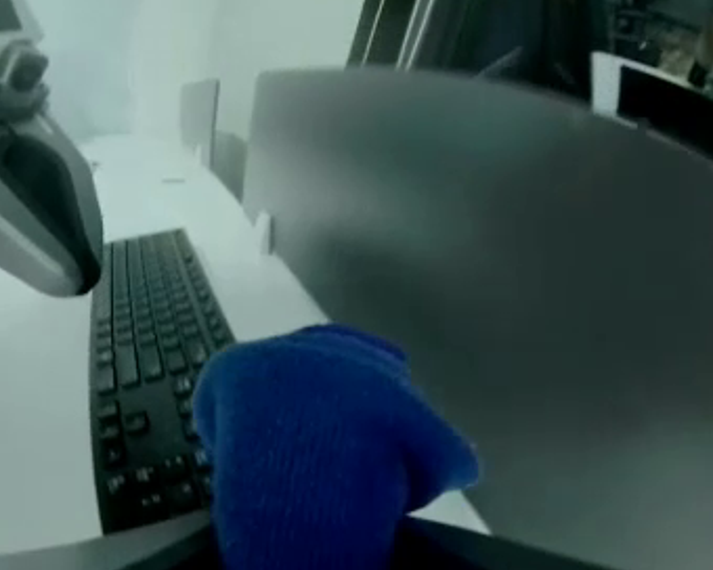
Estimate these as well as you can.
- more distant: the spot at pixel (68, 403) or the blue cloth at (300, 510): spot at pixel (68, 403)
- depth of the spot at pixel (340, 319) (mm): 334
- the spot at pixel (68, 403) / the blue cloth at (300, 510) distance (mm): 262
